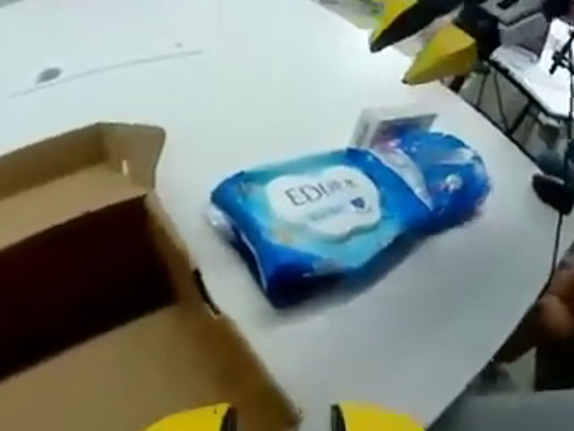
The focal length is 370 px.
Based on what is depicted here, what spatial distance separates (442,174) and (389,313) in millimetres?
166

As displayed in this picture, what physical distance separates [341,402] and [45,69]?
581mm

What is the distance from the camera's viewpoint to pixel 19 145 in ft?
1.063

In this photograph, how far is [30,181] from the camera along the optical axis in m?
0.270

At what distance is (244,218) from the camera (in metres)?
0.272

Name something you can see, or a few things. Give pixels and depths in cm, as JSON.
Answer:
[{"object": "small white carton", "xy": [389, 126], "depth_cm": 38.4}, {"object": "blue wipes pack", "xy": [323, 212], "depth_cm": 29.3}, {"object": "open cardboard shoe box", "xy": [14, 335], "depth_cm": 18.5}, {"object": "white table", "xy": [203, 60], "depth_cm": 51.2}]

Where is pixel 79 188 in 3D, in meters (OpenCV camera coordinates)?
(-0.181, -0.027, 0.280)

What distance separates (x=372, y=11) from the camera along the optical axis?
381.6 centimetres

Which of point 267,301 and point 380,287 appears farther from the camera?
point 380,287

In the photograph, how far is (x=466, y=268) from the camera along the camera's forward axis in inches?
13.59

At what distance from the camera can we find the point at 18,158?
10.20 inches

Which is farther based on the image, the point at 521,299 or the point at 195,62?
the point at 195,62

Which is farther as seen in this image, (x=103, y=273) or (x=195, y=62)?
(x=195, y=62)

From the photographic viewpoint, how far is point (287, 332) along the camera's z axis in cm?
26.0

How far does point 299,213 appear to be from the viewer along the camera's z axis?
0.938 ft

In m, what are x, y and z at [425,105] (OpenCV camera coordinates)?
(0.239, -0.195, 0.580)

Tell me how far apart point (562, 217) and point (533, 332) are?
0.385 metres

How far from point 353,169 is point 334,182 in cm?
3.5
